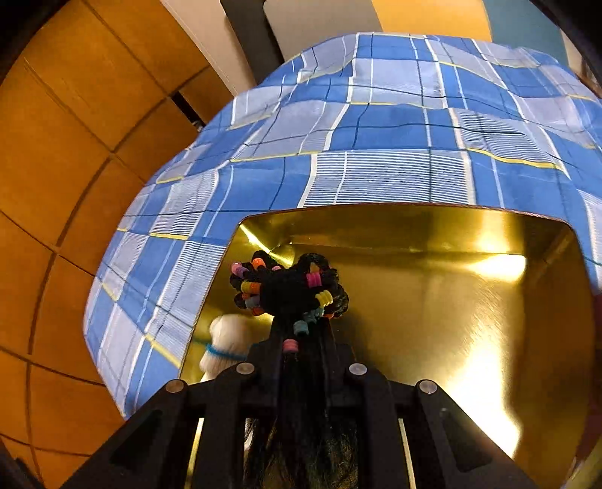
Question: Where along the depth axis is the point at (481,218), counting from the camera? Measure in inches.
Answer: Around 4.5in

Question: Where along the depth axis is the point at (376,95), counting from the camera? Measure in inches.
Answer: Around 11.9in

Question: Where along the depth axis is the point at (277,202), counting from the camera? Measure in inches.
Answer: Around 10.3in

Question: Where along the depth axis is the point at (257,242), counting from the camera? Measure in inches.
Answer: Around 8.2in

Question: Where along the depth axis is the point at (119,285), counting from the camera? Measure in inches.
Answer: Around 14.6in

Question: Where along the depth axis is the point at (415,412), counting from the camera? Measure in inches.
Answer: Around 2.3in

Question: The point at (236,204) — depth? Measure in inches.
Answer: Around 11.6in

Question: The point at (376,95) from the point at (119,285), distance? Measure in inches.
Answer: Around 23.9in

